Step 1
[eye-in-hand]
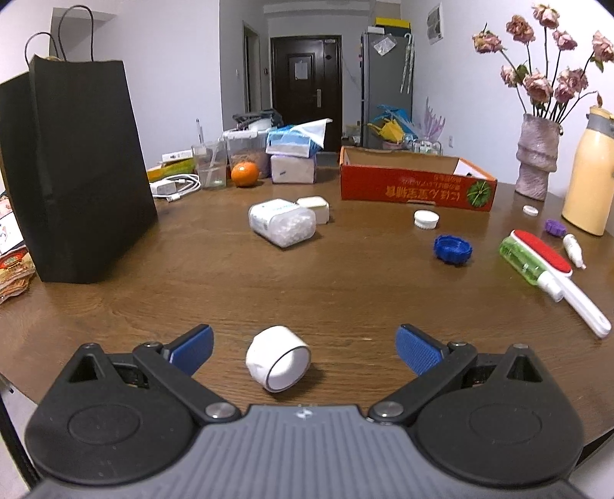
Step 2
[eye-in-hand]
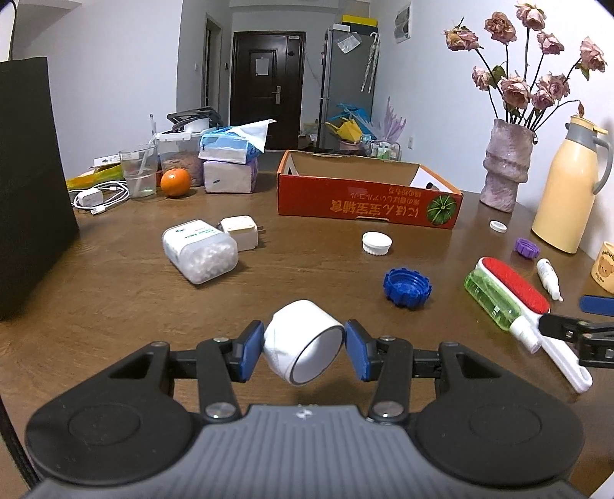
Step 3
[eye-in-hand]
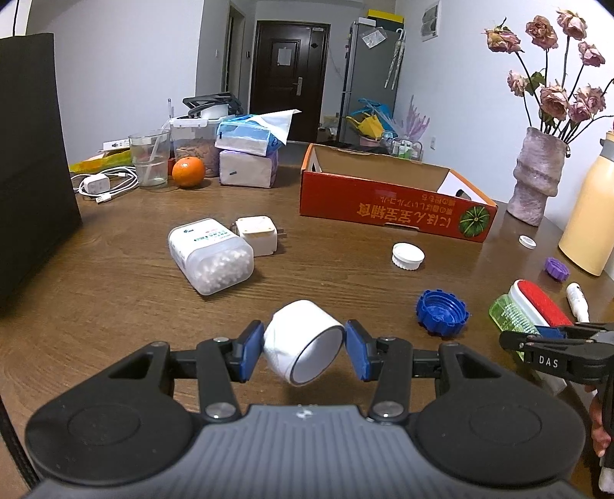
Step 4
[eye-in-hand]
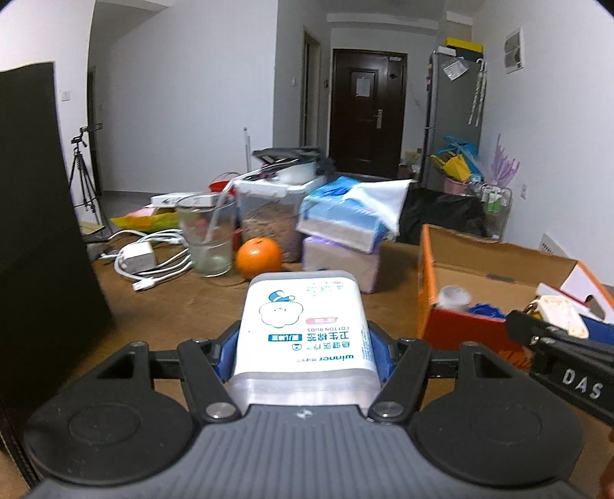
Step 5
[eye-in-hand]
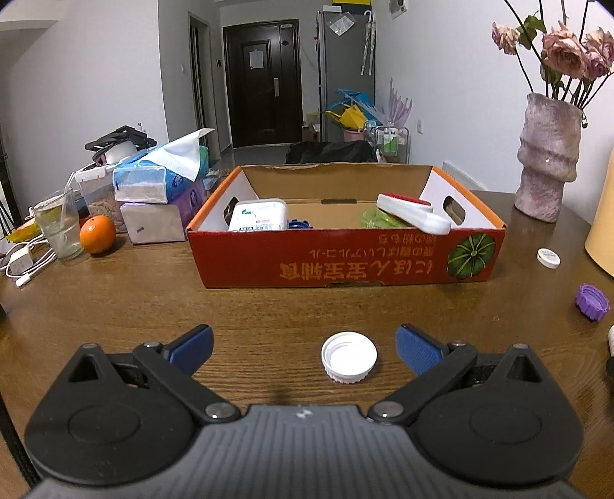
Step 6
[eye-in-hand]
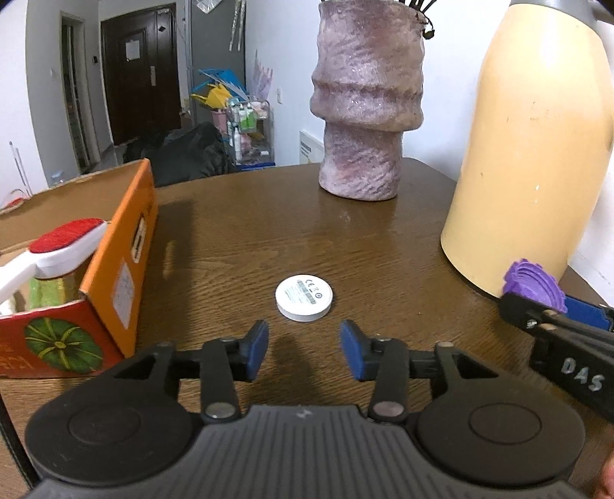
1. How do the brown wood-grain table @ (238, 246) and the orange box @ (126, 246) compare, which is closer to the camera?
The orange box.
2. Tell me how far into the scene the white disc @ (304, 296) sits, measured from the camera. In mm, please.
203 mm.
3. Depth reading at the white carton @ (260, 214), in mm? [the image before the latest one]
303 mm.
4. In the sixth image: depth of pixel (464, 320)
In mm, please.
193 mm.
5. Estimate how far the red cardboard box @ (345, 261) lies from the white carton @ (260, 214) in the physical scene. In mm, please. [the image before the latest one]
105 mm.
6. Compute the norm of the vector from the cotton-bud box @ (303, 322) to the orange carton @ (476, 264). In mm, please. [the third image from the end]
418 mm.
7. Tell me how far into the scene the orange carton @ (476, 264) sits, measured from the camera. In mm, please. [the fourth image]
424 mm.
